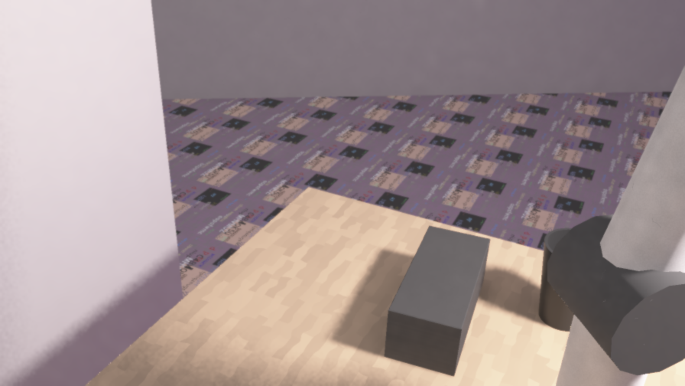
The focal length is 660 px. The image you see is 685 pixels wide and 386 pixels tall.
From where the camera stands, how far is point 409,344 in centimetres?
60.9

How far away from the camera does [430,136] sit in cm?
280.4

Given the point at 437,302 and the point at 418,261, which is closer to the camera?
the point at 437,302

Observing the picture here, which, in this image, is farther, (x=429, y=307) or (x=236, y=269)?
(x=236, y=269)

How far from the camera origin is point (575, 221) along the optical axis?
2.238 metres

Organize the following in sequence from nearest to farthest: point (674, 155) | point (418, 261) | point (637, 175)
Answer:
point (674, 155) < point (637, 175) < point (418, 261)

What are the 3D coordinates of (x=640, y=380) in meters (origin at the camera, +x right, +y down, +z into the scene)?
(0.196, 0.123, 0.434)

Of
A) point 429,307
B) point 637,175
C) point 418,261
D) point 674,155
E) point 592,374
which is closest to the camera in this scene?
point 674,155

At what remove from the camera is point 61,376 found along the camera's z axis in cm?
92.9

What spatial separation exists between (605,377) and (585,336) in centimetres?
2.9

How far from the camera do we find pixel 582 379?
0.440 meters

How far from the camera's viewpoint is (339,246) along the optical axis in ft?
2.589

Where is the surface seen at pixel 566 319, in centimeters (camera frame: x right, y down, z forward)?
(22.5, 12.7, 66.0)

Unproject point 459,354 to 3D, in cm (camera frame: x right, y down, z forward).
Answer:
(11.0, 15.1, 61.8)

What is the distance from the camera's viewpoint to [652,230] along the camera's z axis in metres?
0.382

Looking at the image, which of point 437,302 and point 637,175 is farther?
point 437,302

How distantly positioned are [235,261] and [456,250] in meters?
0.251

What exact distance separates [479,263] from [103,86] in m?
0.539

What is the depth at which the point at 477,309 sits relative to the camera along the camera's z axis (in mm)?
695

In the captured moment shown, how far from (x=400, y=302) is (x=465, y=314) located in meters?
0.060

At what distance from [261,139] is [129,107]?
180.9 cm

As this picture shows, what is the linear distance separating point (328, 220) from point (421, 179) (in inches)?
65.26

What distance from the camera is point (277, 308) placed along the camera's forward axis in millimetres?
686
